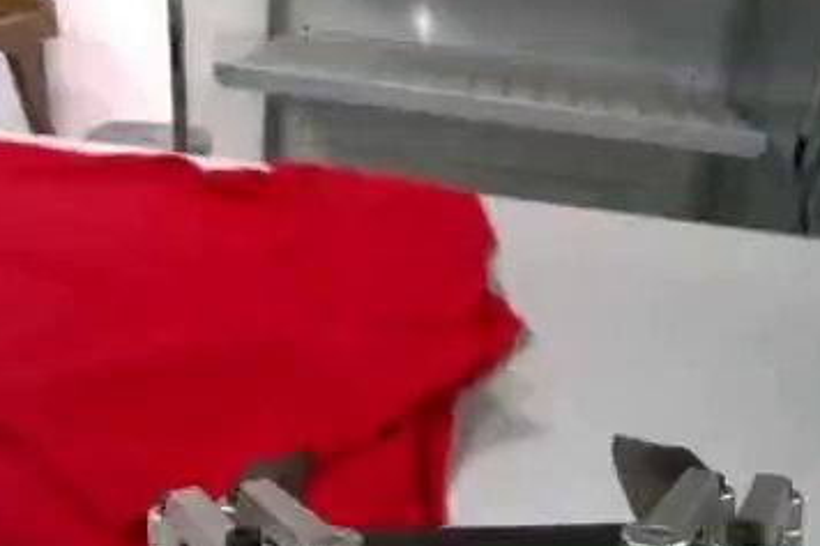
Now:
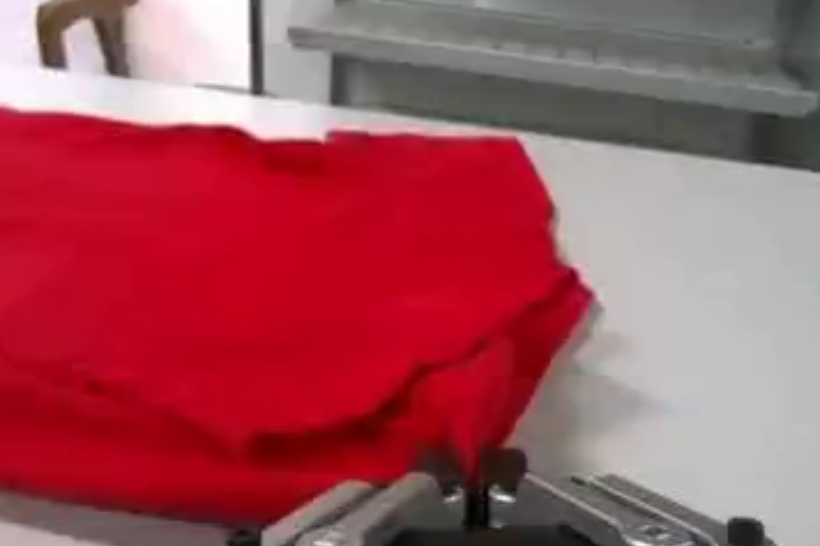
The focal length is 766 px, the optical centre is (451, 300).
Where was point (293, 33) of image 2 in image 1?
[220, 69]
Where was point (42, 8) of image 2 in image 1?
out of view
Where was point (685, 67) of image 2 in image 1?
[632, 106]
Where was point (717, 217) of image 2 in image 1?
[678, 296]
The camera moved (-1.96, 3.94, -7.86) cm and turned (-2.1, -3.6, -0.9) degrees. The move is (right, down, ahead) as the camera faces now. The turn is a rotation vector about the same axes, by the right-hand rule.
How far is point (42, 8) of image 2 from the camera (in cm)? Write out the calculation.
Same point in image 1: out of view, so can't triangulate
Estimated depth ≈ 141.4 cm
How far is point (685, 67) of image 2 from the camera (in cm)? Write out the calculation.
Same point in image 1: (632, 106)
Lens distortion: small
Without the rotation = (632, 106) rotated by (2.1, 3.6, 0.9) degrees = (689, 76)
Parallax in y = 76 - 67 = 9 px, too small to triangulate
Estimated depth ≈ 131.7 cm
